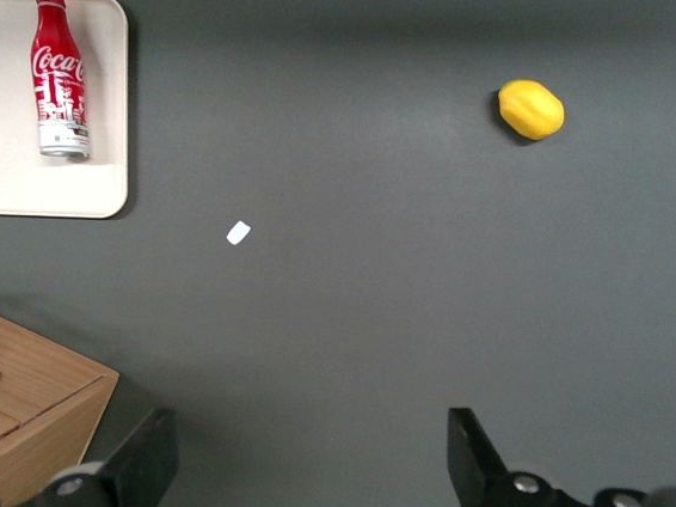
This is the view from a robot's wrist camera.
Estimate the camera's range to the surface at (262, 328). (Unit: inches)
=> Looks like 23.1 inches.
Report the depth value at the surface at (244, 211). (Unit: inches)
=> 22.7 inches from the camera.
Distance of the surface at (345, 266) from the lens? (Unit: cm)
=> Estimated at 58.2 centimetres.
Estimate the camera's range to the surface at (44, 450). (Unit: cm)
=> Maybe 45.6 centimetres.
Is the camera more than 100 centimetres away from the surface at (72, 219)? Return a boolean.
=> False
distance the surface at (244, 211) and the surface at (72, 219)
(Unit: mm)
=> About 218 millimetres.
